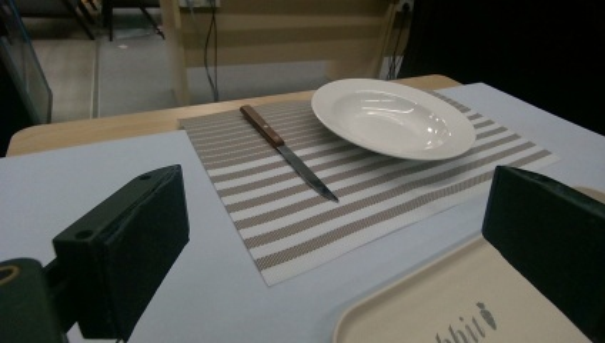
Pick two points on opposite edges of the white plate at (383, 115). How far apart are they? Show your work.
Physical size ≈ 20.6 cm
Opposite edges: (313, 99), (474, 139)
Size in pixels = √((474 - 313)² + (139 - 99)²) = 166 px
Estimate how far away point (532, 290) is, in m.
0.25
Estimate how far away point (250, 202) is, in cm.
29.6
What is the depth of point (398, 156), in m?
0.33
